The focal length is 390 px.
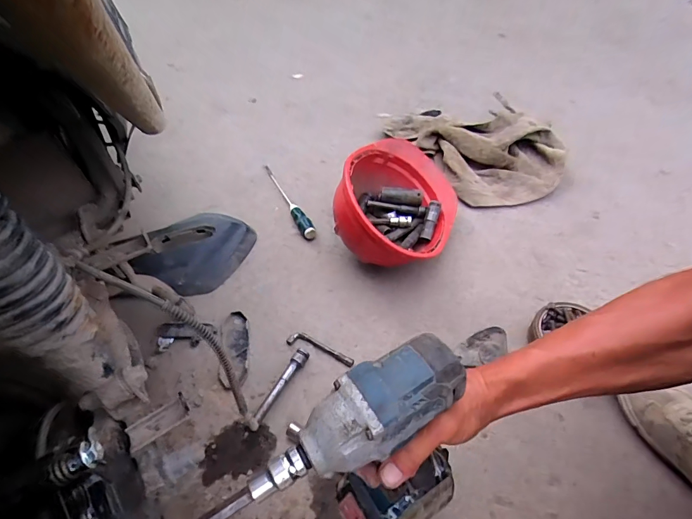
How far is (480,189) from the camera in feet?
2.77

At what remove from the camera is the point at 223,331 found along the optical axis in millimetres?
663

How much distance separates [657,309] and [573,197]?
553mm

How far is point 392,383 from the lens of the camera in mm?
276

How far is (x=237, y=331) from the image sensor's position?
66.4cm

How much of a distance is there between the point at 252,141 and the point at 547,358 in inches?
35.53

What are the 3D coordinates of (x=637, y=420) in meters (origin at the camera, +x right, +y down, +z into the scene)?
(0.375, 0.207, 0.505)

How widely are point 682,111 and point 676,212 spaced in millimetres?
426

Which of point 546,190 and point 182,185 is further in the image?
point 182,185

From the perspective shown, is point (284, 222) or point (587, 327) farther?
point (284, 222)

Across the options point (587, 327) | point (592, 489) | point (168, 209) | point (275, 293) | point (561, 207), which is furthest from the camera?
point (168, 209)

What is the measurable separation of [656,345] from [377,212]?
0.51m

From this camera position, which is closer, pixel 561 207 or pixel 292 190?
pixel 561 207

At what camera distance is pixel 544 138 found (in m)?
0.90

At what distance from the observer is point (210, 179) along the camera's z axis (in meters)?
0.95

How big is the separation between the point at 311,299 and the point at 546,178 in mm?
579

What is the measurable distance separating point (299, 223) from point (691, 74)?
1.19 m

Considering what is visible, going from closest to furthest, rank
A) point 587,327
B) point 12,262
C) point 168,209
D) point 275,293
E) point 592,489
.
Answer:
point 12,262, point 587,327, point 592,489, point 275,293, point 168,209

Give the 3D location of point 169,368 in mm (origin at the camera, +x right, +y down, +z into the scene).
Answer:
(-283, 175, 629)

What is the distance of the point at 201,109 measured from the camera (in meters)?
1.15

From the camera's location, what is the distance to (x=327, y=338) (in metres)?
0.64

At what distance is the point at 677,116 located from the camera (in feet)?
3.31

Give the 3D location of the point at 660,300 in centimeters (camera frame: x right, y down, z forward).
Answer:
(27.2, 3.6, 34.0)
